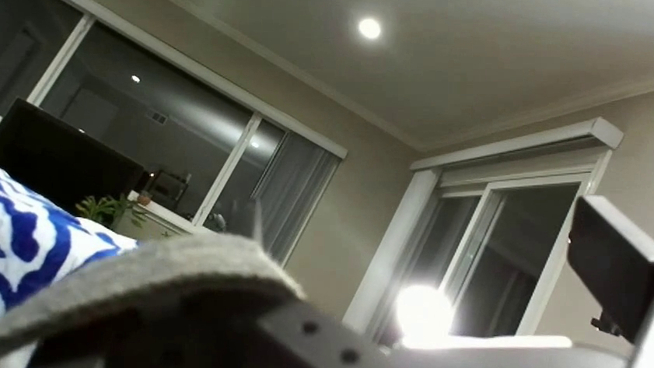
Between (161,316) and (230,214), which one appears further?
(230,214)

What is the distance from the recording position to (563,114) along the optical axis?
3173mm

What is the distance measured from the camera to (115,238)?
4.741 feet

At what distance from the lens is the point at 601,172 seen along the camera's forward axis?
8.613 feet

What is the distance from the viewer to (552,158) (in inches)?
122.19

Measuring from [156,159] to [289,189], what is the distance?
1.092 meters

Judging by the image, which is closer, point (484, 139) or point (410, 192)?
point (484, 139)

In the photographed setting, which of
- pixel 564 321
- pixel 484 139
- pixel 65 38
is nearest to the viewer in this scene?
pixel 564 321

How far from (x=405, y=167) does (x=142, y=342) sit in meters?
4.809

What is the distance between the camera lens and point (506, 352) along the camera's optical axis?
9.7 centimetres

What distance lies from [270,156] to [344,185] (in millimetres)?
662

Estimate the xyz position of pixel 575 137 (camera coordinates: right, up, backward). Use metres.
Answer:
(1.198, 0.228, -2.783)

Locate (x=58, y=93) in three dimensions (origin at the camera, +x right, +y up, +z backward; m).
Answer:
(-2.073, 0.698, -4.341)

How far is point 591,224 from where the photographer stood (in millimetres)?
152

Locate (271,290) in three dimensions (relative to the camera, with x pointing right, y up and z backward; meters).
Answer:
(-0.010, -0.020, -0.105)

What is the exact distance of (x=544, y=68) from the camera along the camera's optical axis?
9.921 ft

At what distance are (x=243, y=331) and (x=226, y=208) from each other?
14.890 ft

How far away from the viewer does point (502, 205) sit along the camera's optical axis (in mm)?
3502

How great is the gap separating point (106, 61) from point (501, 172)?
10.171ft

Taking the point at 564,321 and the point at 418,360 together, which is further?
the point at 564,321

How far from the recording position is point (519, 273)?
3143 millimetres

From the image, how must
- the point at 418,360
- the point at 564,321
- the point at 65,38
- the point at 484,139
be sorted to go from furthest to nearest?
the point at 65,38, the point at 484,139, the point at 564,321, the point at 418,360

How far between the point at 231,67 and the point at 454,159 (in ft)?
6.455
